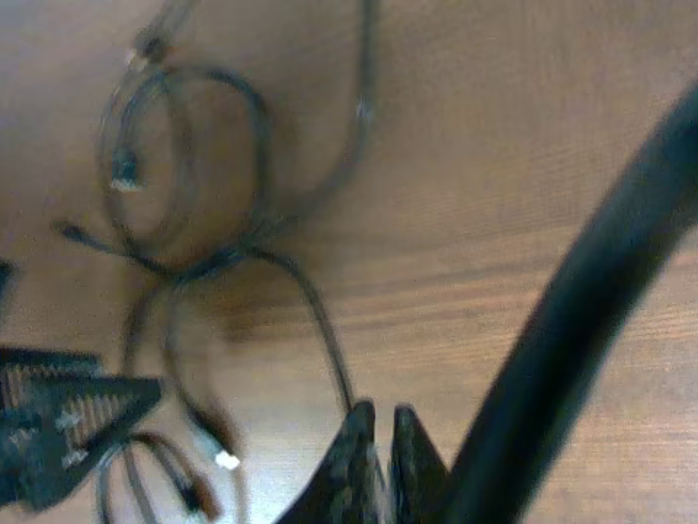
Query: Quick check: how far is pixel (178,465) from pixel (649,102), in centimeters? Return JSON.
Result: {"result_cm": 36.7}
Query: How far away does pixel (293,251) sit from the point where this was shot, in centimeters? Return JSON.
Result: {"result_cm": 29.9}
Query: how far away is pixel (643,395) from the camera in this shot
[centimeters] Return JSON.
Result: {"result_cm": 20.0}
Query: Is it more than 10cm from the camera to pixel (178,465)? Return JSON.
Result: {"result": true}
